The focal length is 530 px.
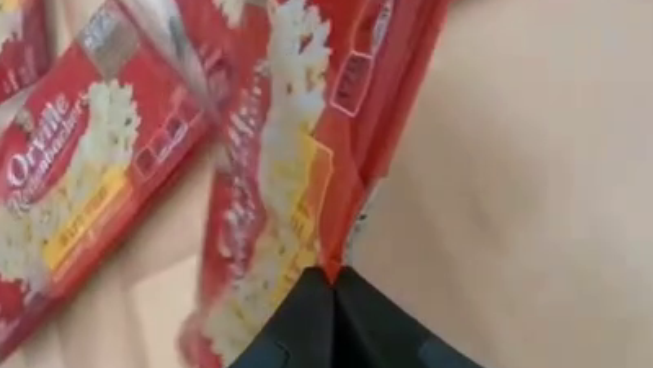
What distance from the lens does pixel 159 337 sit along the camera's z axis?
21.6 cm

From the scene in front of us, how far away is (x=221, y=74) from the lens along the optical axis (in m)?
0.222

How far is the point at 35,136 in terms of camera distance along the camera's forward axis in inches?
10.29

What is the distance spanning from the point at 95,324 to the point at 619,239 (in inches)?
8.21

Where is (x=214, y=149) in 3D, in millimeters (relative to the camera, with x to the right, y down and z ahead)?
(-48, -15, 224)

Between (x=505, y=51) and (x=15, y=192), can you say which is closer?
(x=505, y=51)

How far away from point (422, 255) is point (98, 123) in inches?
6.46

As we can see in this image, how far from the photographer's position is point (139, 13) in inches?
10.29

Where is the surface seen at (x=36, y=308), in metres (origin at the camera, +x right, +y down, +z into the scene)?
(-0.136, 0.058, 0.237)

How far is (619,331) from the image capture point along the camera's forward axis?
0.158 metres

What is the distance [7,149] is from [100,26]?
82mm

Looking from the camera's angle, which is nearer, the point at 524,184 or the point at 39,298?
the point at 524,184

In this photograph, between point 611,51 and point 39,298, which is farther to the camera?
point 39,298

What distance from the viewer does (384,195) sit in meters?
0.194

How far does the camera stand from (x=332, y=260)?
106 millimetres

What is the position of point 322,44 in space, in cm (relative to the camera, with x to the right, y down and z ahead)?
(-0.1, -3.1, 12.1)

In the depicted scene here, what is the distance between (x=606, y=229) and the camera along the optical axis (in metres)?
0.165

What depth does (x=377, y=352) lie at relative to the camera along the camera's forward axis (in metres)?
0.071

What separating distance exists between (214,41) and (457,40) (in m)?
0.099

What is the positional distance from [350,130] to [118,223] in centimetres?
15.5
